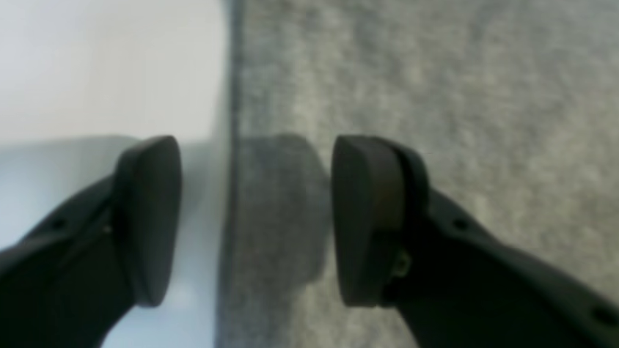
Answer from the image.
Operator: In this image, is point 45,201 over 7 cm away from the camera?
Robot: yes
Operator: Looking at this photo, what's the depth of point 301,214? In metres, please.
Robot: 0.126
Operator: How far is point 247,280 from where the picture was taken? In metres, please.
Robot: 0.121
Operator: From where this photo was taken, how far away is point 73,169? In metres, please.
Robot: 0.123
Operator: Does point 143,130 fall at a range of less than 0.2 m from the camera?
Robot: yes
